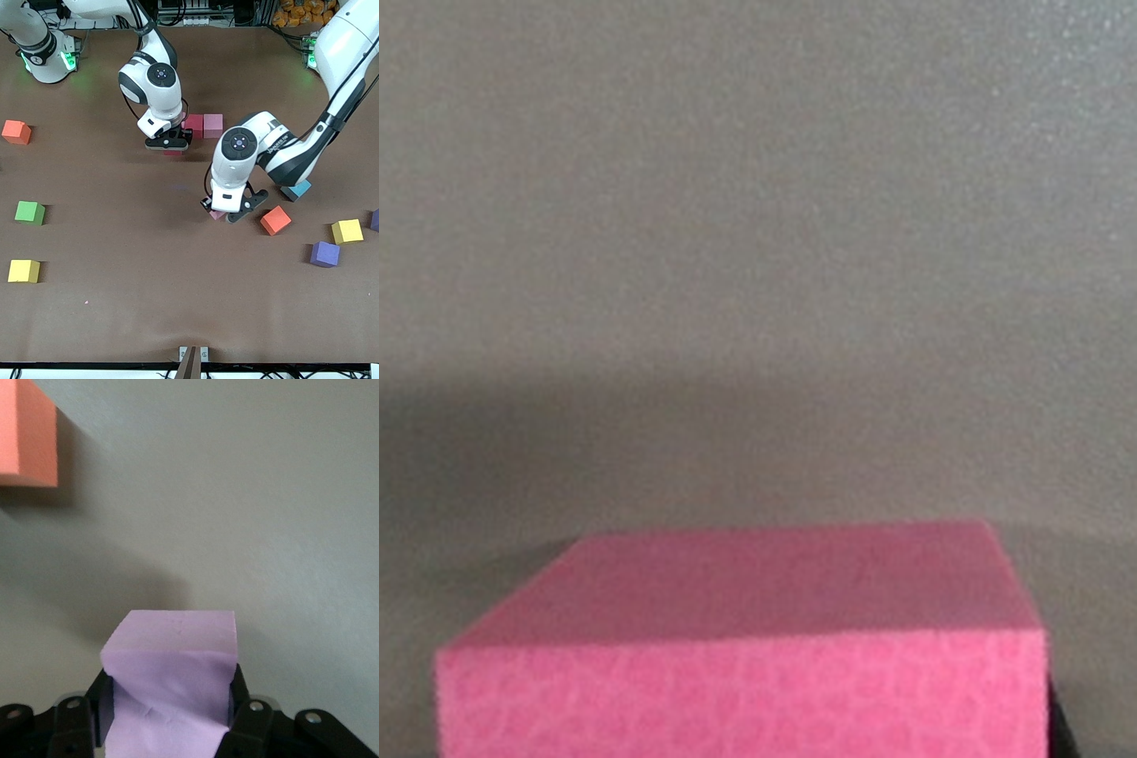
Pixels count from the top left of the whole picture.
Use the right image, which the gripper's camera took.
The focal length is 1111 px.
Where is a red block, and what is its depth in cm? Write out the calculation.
Pixel: (743, 713)
Opposite edges: (442, 750), (1043, 732)
Span in pixels = √((1043 − 442)² + (750 − 732)²) = 601 px
True span ≈ 5.8 cm
Depth = focal length × true span ÷ span in pixels = 1111 × 5.8 ÷ 601 = 10.7 cm
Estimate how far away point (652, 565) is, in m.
0.143
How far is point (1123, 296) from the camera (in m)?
0.163
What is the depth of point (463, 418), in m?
0.166
